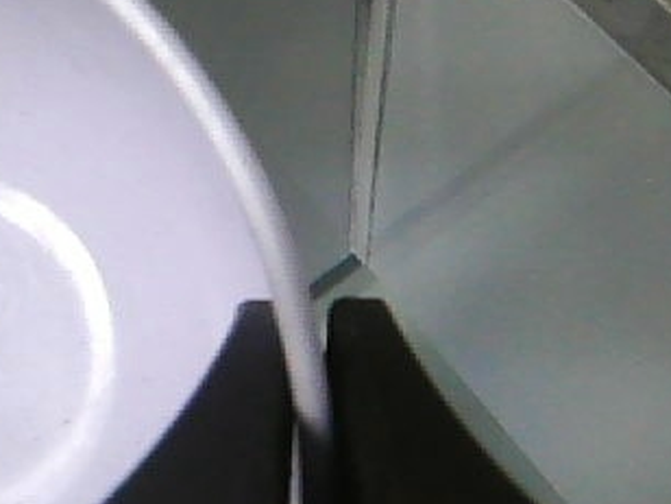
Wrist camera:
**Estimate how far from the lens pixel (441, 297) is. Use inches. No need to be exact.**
roughly 37in

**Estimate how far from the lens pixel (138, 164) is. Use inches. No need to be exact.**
roughly 6in

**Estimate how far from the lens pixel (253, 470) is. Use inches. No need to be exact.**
roughly 3in

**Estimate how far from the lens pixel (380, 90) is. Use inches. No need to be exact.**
roughly 30in

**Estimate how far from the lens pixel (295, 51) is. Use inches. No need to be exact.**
roughly 26in

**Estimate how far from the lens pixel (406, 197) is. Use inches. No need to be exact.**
roughly 33in

